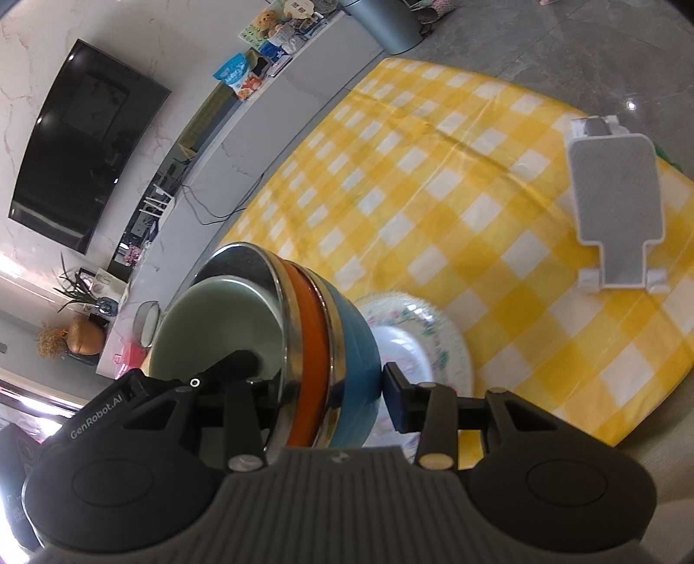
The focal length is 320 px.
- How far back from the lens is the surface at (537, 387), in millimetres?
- 173 millimetres
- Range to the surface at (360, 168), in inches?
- 14.9 inches
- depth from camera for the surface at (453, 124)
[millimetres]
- 299 millimetres
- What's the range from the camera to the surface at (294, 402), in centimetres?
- 9.7 centimetres
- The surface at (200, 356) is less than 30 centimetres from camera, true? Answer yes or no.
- yes
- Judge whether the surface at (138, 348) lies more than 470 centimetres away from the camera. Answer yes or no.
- no
